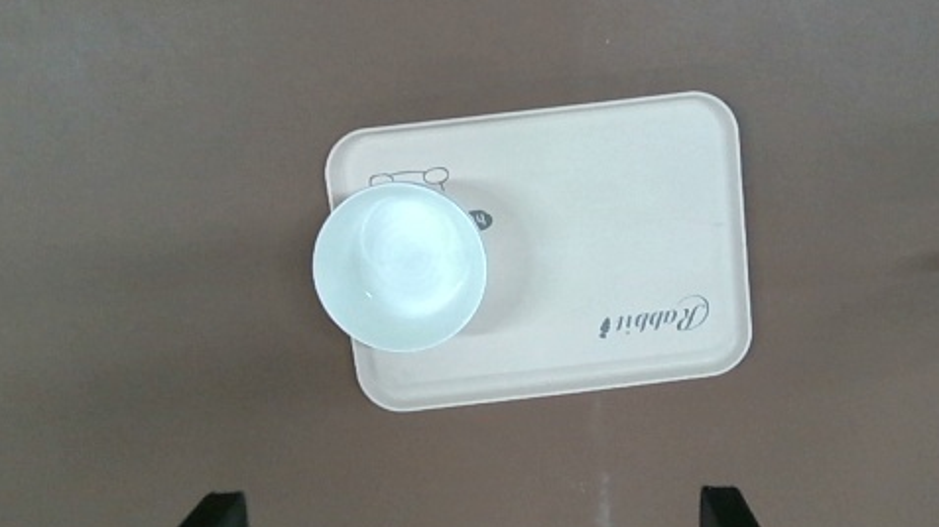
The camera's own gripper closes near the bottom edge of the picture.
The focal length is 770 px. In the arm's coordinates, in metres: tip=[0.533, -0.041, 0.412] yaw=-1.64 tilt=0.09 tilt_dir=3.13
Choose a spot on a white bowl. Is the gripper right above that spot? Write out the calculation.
White bowl: pixel (398, 254)
Going straight down, the gripper lands at: (509, 197)
Gap right in the image ≈ -0.083 m
Gap up in the image ≈ -0.039 m
Image right, in the arm's axes = (cos(yaw), sin(yaw)) = (cos(-1.64), sin(-1.64)) = (-0.069, -0.998)
Image up, in the arm's axes = (-sin(yaw), cos(yaw)) = (0.998, -0.069)
Move = gap right × image right + gap up × image up = -0.083 × (-0.069, -0.998) + (-0.039) × (0.998, -0.069) = (-0.033, 0.086) m
Goal = tip + move = (0.533, -0.041) + (-0.033, 0.086) = (0.500, 0.045) m
Distance to move = √((-0.033)² + 0.086²) = 0.092 m
Lined up (within 0.02 m)? 0.092 ≥ 0.02, so no
